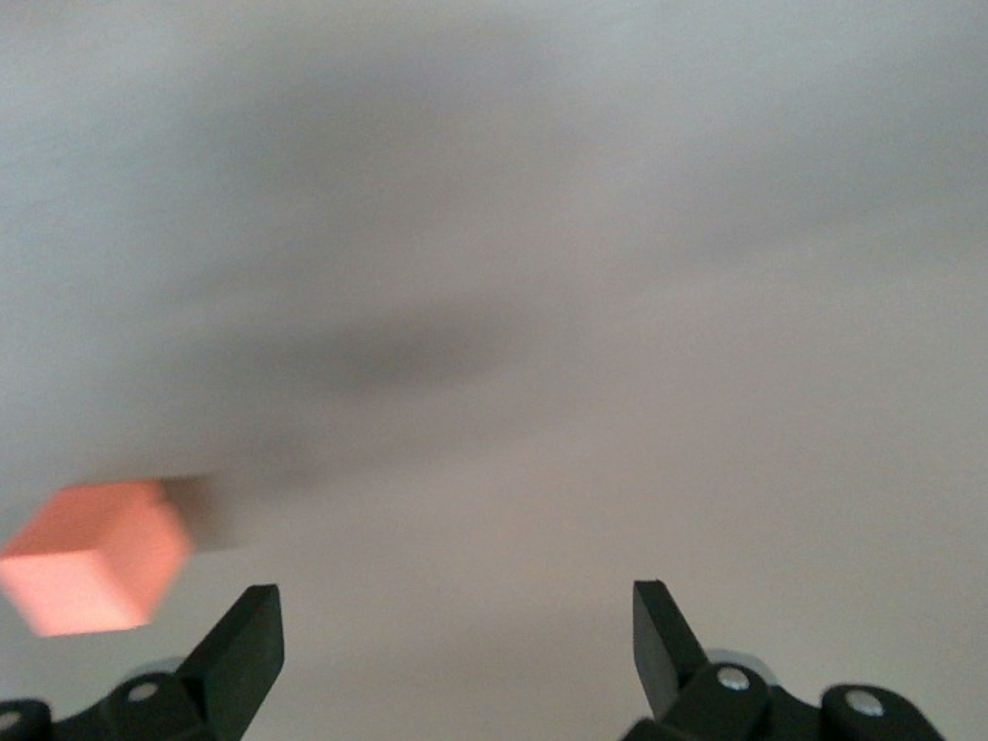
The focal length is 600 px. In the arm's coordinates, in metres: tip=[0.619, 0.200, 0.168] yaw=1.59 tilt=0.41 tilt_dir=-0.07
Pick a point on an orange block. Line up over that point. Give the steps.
Orange block: at (90, 567)
Where the gripper would land: (487, 316)
Gap right in the image ≈ -0.217 m
Gap up in the image ≈ -0.121 m
Image right, in the arm's axes = (cos(yaw), sin(yaw)) = (cos(1.59), sin(1.59)) = (-0.019, 1.000)
Image up, in the arm's axes = (-sin(yaw), cos(yaw)) = (-1.000, -0.019)
Move = gap right × image right + gap up × image up = -0.217 × (-0.019, 1.000) + (-0.121) × (-1.000, -0.019) = (0.125, -0.215) m
New position = tip + move = (0.619, 0.200) + (0.125, -0.215) = (0.744, -0.015) m
Distance to move = √(0.125² + (-0.215)²) = 0.249 m
Lined up before moving (within 0.02 m)? 0.249 ≥ 0.02, so no
